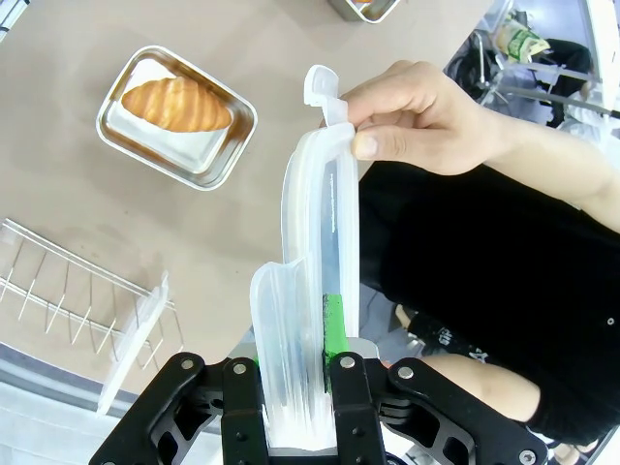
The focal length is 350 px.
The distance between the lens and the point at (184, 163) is 0.454 m.
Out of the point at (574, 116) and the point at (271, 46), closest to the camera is the point at (271, 46).
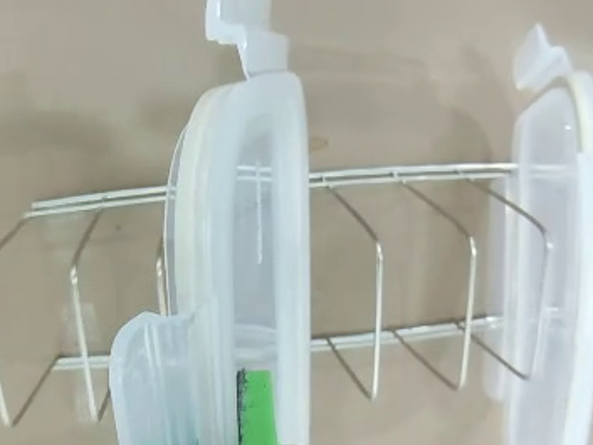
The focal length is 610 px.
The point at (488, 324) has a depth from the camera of 0.346 m.
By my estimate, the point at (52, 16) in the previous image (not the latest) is 0.276 m from the camera.
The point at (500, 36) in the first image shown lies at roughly 1.632 m from the camera.
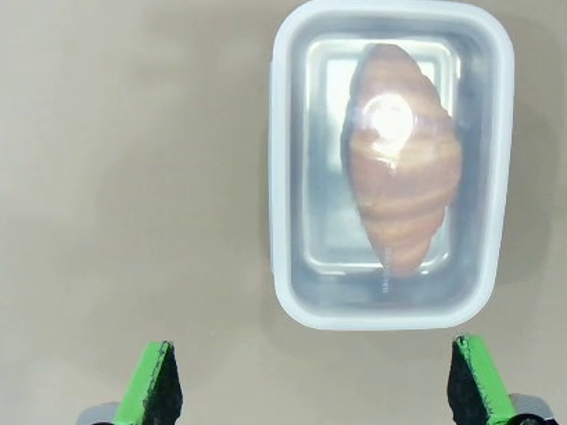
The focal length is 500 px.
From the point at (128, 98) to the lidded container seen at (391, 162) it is 0.178 m.
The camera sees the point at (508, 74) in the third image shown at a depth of 0.253 m.
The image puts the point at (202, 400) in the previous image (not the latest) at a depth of 0.113 m.
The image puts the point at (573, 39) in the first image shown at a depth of 2.138 m.
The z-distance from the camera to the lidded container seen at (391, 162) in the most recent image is 0.281 m.
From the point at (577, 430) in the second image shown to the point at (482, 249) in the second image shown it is 0.163 m.
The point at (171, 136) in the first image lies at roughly 0.430 m from the camera.
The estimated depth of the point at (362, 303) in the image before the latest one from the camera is 0.332 m.
